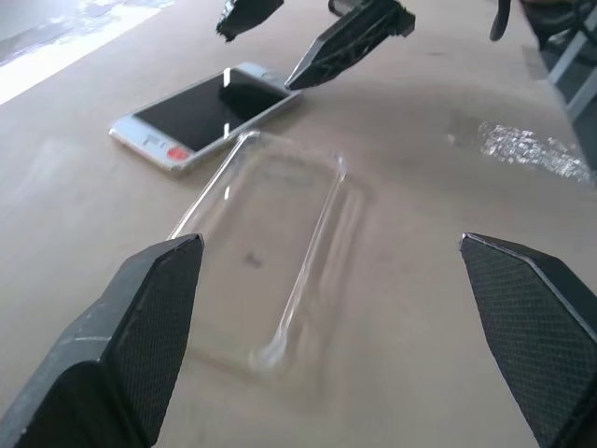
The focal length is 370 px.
Prompt: Is the surface at (159, 301) out past 20 cm from the camera?
Response: No.

Prompt: Out of the surface at (49, 275) and the surface at (306, 91), which one is the farther away?
Response: The farther one is the surface at (306, 91).

Prompt: distance camera the surface at (152, 129)
Response: Maybe 21 cm.

Prompt: What distance is the surface at (31, 346) from the camera at?
Response: Depth: 13 cm.

